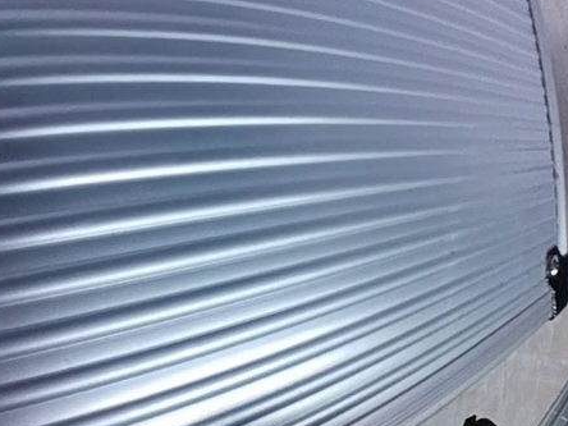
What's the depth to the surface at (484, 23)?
About 9.3 centimetres.

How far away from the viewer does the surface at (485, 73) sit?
About 9.1 centimetres.

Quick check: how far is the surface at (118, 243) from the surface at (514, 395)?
About 25.4 centimetres.

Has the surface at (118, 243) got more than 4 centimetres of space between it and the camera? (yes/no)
Yes.

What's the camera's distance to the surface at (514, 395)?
About 22.6 centimetres.

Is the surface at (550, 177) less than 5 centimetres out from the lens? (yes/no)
No.

